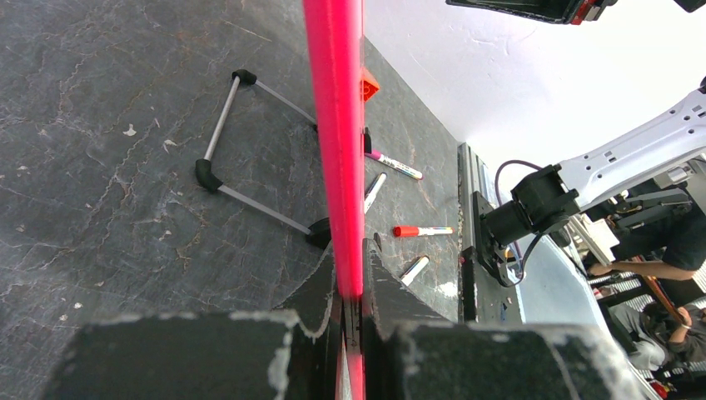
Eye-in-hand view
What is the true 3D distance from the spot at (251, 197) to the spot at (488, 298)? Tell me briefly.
Roughly 35.1 centimeters.
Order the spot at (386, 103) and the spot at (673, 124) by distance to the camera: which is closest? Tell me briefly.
The spot at (673, 124) is the nearer one.
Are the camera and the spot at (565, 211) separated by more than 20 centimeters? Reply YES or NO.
YES
